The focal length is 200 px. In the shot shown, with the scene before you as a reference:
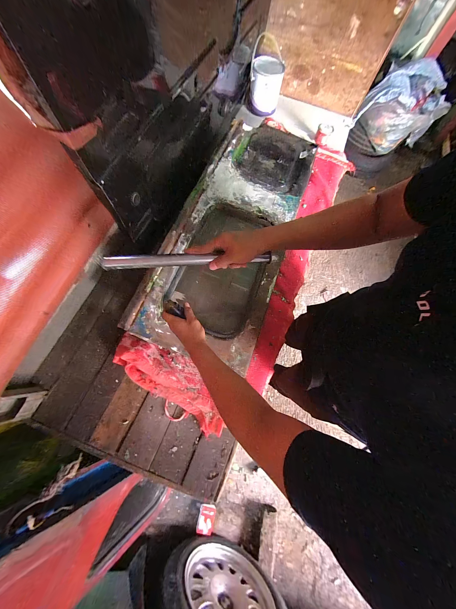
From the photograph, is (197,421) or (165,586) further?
(165,586)

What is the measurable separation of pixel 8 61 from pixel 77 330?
577mm

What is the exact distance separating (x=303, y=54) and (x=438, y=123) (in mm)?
1576

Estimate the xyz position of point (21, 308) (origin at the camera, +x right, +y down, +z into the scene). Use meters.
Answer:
(-0.434, 0.008, 0.416)

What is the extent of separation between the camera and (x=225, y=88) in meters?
0.910

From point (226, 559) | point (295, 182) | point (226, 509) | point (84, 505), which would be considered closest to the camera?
point (84, 505)

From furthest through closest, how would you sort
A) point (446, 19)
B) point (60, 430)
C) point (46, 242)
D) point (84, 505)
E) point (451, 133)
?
point (451, 133)
point (446, 19)
point (60, 430)
point (84, 505)
point (46, 242)

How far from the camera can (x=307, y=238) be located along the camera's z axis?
1.233ft

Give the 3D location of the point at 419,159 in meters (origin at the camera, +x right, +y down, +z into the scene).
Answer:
(1.669, -1.261, 1.683)

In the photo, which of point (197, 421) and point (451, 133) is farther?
point (451, 133)

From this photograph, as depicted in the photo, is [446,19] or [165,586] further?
[446,19]

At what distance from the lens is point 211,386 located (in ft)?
1.264

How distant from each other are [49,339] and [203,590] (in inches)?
45.95

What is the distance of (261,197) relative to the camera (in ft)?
2.403

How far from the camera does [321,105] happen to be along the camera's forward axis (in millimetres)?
1017

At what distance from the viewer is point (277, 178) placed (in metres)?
0.775

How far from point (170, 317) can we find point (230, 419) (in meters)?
0.258

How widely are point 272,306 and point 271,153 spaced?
641 millimetres

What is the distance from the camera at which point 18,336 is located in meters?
0.428

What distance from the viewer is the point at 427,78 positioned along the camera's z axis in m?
1.250

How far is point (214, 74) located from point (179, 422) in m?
1.080

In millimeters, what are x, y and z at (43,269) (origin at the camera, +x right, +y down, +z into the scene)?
(-400, -76, 428)

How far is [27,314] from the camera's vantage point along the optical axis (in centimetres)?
43.2
